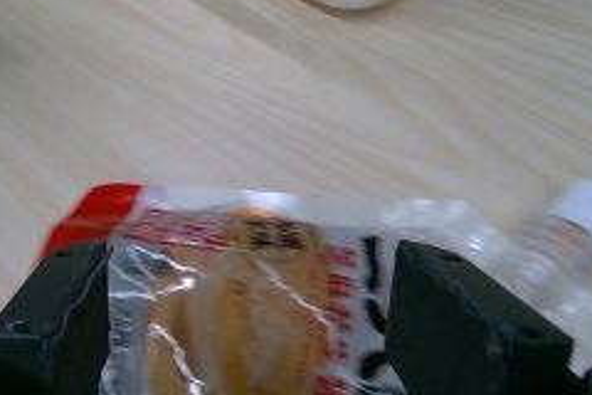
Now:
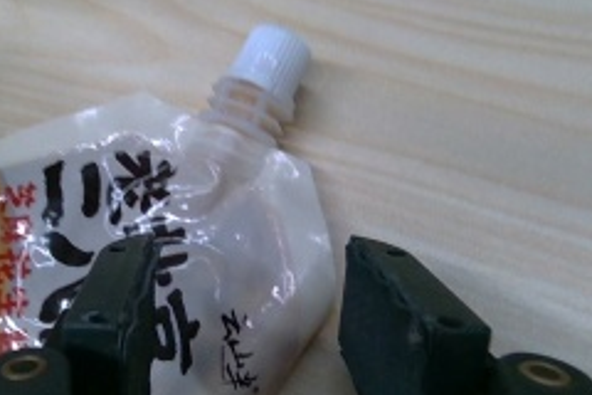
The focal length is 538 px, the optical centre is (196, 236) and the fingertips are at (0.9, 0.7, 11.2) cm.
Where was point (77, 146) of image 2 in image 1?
[391, 228]
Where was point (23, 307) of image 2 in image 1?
[342, 358]
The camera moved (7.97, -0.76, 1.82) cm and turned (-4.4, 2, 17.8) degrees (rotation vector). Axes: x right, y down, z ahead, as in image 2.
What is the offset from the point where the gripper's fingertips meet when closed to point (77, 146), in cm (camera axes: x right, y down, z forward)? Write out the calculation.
In image 1: (391, 228)
Lens distortion: small
Corrected for the turn = (391, 228) rotated by (4.4, -2, -17.8) degrees = (354, 131)
Shift in x = 354 − 77 = 277 px
Pixels from centre = 354 − 196 = 158 px
Depth = (focal length × move right − pixels from centre × move ahead) / shift = (538 × 7.97 − 158 × 1.82) / 277 = (4287.86 − 287.56) / 277 = 4000.3 / 277 = 14.4 cm
Right of the camera = (x − centre x) × depth / focal length = (77 − 196) × 14.4 / 538 = -3.2 cm
Down from the camera = (y − centre y) × depth / focal length = (146 − 236) × 14.4 / 538 = -2.4 cm
From the fingertips = (right, down, depth) − fingertips = (-3.2, -2.4, 14.4) − (0.9, 0.7, 11.2) = (-4.1, -3.1, 3.2) cm
Would closing now pinch that exact spot? no
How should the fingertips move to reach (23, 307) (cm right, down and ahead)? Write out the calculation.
In image 1: (342, 358)
Lens distortion: small
Corrected for the turn = (342, 358) rotated by (4.4, -2, -17.8) degrees = (344, 269)
Shift in x = 344 − 23 = 321 px
Pixels from centre = 344 − 196 = 148 px
Depth = (focal length × move right − pixels from centre × move ahead) / shift = (538 × 7.97 − 148 × 1.82) / 321 = (4287.86 − 269.36) / 321 = 4018.5 / 321 = 12.5 cm
Right of the camera = (x − centre x) × depth / focal length = (23 − 196) × 12.5 / 538 = -4.0 cm
Down from the camera = (y − centre y) × depth / focal length = (307 − 236) × 12.5 / 538 = 1.6 cm
From the fingertips = (right, down, depth) − fingertips = (-4.0, 1.6, 12.5) − (0.9, 0.7, 11.2) = (-4.9, 0.9, 1.3) cm
Would closing now pinch that exact spot? maybe
